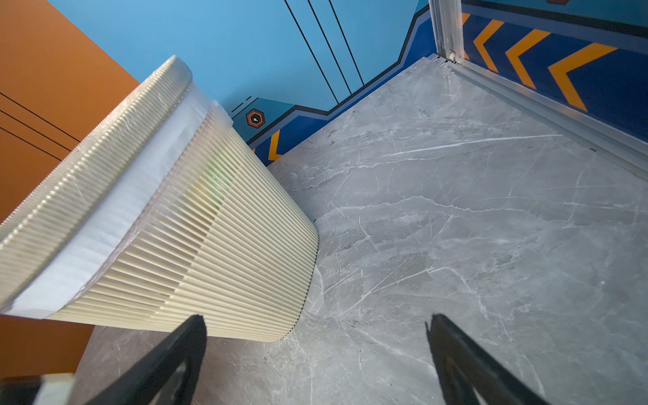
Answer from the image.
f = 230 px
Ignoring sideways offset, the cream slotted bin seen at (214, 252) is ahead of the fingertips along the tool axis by 11.5 cm.
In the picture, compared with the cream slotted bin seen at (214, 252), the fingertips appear lower.
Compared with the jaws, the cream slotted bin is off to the left.
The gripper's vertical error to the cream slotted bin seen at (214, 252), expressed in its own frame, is 5.8 cm down.
